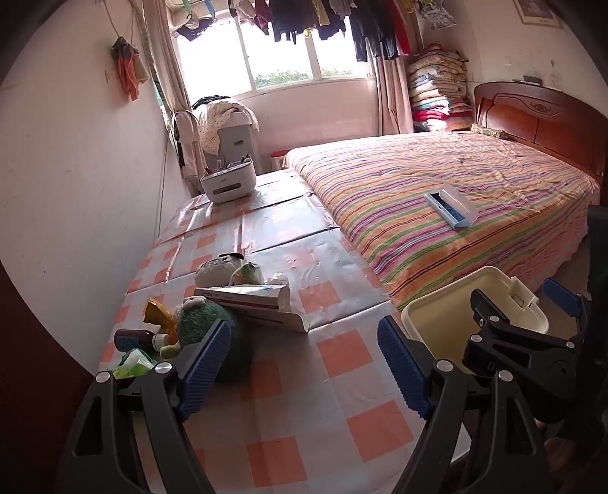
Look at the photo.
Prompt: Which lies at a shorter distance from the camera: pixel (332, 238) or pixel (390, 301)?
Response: The nearer one is pixel (390, 301).

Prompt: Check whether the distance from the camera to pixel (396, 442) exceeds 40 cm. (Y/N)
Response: N

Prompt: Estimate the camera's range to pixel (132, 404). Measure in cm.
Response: The depth is 5.7 cm.

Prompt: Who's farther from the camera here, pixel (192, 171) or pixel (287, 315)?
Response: That's pixel (192, 171).

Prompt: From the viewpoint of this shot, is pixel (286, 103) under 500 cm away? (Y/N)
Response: Y

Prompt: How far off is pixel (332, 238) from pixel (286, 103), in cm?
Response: Around 247.5 cm, point to point.

